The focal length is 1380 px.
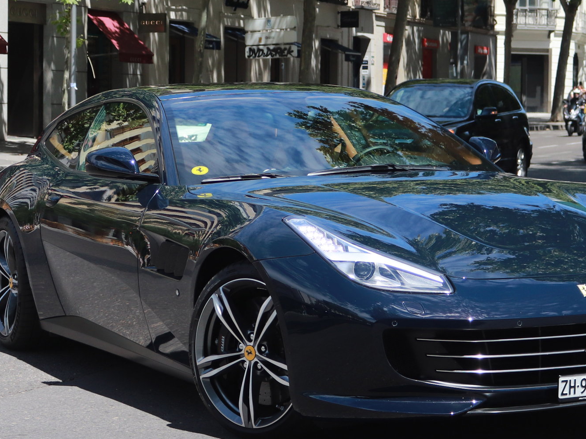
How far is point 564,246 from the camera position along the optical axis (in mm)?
5118

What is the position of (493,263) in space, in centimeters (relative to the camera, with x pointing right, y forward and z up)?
(72, 492, -16)

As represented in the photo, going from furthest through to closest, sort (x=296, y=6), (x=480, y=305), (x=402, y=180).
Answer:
1. (x=296, y=6)
2. (x=402, y=180)
3. (x=480, y=305)

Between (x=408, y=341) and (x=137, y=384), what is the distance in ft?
6.87

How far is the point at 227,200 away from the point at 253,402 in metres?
0.84

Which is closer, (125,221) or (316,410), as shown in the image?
(316,410)

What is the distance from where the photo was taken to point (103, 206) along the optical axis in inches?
249

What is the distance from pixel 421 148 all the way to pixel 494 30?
65.7 meters

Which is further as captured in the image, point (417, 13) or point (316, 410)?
point (417, 13)

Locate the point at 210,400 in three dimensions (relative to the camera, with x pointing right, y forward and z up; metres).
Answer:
(-0.32, 5.48, -0.71)

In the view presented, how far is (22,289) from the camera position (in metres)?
7.15

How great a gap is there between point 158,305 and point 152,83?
34.8 m

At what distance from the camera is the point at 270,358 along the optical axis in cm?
519

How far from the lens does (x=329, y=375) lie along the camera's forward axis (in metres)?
4.92

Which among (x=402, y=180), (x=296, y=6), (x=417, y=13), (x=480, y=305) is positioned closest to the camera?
(x=480, y=305)

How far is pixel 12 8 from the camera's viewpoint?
1376 inches

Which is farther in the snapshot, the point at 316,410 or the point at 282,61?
the point at 282,61

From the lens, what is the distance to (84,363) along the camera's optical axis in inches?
280

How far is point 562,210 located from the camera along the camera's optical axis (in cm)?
547

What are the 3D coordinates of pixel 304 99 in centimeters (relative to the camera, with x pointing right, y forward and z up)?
(6, 649, 57)

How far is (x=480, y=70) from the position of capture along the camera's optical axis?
69021 millimetres

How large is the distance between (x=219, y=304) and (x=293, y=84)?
6.01 feet

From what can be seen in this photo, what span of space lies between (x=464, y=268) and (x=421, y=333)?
0.93 ft
